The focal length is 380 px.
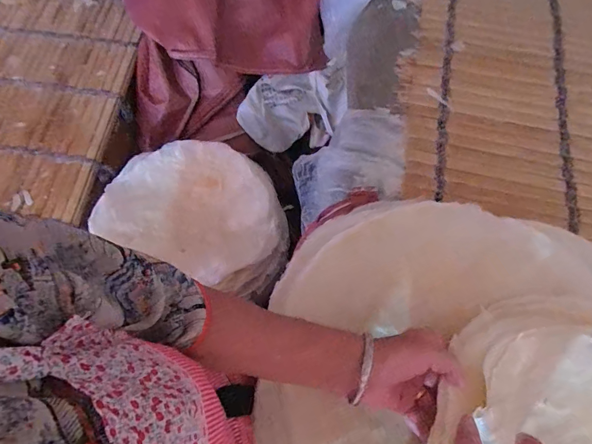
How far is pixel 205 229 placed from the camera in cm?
82.7

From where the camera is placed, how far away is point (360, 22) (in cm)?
71.0

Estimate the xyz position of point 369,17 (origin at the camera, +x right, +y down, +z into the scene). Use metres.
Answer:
(0.135, -0.377, 0.706)

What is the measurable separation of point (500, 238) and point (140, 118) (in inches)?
36.18

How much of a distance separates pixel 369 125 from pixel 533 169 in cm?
24.3

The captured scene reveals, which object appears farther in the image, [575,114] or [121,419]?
[575,114]

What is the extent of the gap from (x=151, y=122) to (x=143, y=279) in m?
0.869

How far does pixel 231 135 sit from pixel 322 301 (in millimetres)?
722

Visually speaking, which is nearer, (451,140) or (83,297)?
(83,297)

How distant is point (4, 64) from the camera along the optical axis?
107.0 cm

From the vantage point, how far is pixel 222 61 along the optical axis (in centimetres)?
94.4

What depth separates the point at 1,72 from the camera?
3.452 ft

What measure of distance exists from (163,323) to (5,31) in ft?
4.102

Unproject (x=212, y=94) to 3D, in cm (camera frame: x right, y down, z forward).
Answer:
(-21.9, -33.3, 99.9)

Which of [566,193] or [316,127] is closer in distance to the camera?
[566,193]

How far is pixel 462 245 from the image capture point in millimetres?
459

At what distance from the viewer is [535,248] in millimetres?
457

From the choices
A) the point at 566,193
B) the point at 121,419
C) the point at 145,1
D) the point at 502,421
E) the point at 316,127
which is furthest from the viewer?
the point at 145,1

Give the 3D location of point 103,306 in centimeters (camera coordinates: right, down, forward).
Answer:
(-11.5, 5.0, 23.0)

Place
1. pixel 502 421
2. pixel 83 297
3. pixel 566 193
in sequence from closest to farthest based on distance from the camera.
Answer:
pixel 83 297
pixel 502 421
pixel 566 193

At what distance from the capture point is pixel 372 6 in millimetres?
708

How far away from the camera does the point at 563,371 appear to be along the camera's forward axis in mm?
382

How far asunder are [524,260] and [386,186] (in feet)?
0.627
